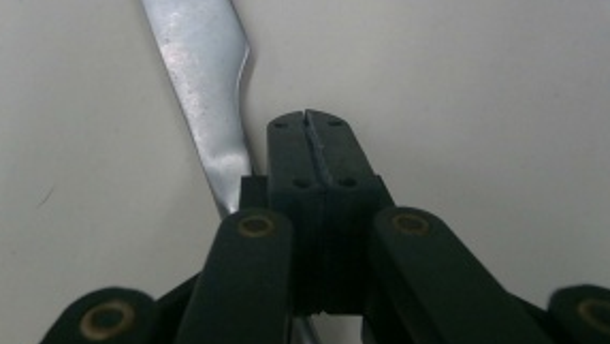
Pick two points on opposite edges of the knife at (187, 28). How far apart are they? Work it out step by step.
Physical size: about 2.1 cm
Edge pixels: (157, 40), (233, 11)
Size in pixels = sqrt((233 - 157)^2 + (40 - 11)^2) = 81 px
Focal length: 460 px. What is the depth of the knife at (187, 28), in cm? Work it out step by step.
Depth = focal length * physical size / size in pixels = 460 * 2.1 / 81 = 11.9 cm
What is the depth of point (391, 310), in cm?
6.8
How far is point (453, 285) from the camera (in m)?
0.058
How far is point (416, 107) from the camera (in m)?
0.115
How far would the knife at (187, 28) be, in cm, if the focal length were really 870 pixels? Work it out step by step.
Depth = focal length * physical size / size in pixels = 870 * 2.1 / 81 = 22.6 cm
